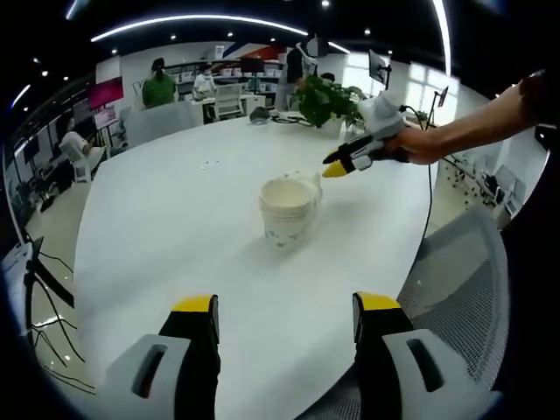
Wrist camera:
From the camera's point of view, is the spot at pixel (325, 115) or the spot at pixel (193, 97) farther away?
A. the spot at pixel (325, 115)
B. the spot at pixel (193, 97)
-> B
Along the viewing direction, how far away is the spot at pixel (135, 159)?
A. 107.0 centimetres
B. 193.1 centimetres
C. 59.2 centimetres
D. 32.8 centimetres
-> C
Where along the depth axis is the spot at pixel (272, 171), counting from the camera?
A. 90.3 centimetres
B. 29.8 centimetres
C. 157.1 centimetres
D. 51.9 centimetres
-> D
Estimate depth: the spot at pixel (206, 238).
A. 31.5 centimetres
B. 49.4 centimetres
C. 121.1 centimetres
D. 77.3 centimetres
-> A
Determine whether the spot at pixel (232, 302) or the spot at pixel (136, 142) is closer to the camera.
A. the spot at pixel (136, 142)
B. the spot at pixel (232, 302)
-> B
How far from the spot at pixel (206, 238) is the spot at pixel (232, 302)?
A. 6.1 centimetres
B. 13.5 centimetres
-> B
